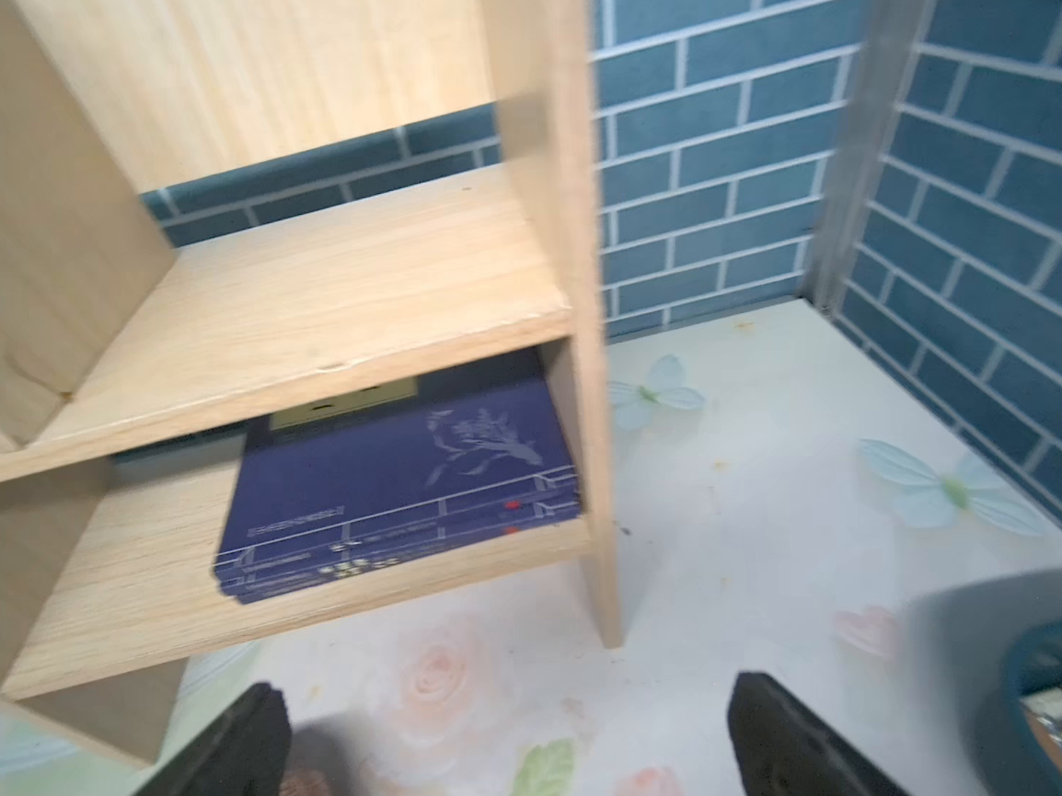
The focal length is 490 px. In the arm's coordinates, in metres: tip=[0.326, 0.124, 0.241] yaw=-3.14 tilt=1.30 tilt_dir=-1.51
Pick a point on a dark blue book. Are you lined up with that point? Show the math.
Dark blue book: pixel (397, 489)
Going straight down, the gripper lands: below the picture
Error right in the picture ≈ -0.071 m
Error up in the picture ≈ 0.129 m
Picture right, in the arm's axes = (cos(yaw), sin(yaw)) = (cos(-3.14), sin(-3.14)) = (-1.000, -0.002)
Picture up, in the arm's axes = (-sin(yaw), cos(yaw)) = (0.002, -1.000)
Move = error right × picture right + error up × picture up = -0.071 × (-1.000, -0.002) + 0.129 × (0.002, -1.000) = (0.071, -0.129) m
Target = tip + move = (0.326, 0.124) + (0.071, -0.129) = (0.397, -0.005) m
Length of the move = √(0.071² + (-0.129)²) = 0.147 m
Lined up (within 0.02 m)? 0.147 ≥ 0.02, so no
